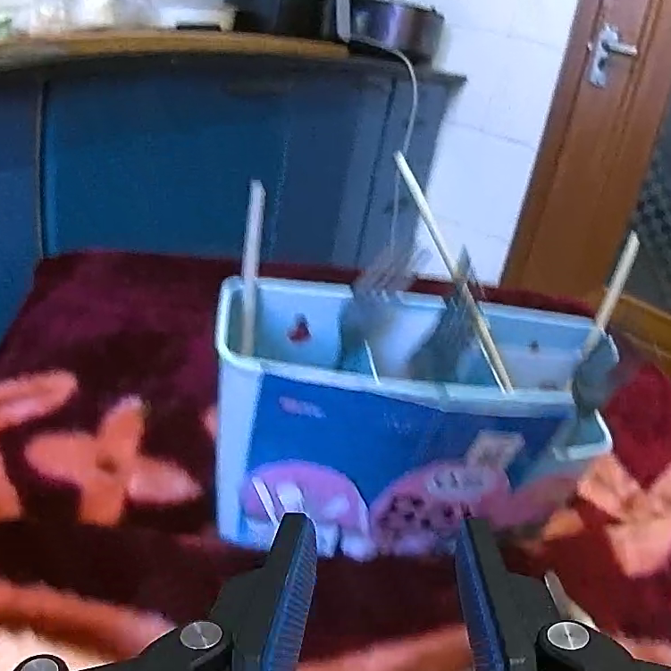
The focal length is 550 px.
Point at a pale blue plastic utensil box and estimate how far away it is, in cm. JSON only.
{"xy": [381, 455], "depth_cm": 21.2}
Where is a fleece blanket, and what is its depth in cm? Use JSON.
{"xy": [62, 511], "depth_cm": 25.5}
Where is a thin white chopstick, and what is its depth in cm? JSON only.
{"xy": [410, 180], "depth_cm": 24.6}
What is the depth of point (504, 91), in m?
1.354
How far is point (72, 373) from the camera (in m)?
0.321
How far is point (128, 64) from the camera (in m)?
0.497
